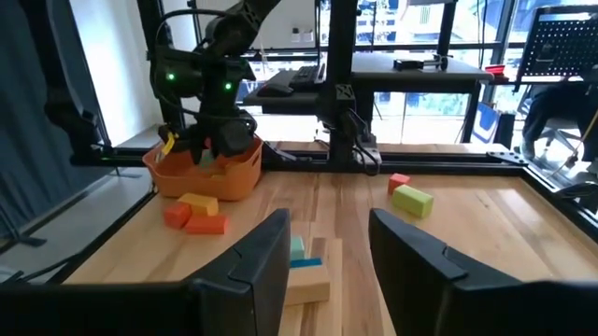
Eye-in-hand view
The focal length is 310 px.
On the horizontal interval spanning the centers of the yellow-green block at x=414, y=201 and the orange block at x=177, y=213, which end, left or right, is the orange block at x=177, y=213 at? left
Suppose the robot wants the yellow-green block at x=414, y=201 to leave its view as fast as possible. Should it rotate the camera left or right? left
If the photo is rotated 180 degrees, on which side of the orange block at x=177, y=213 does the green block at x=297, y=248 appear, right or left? left
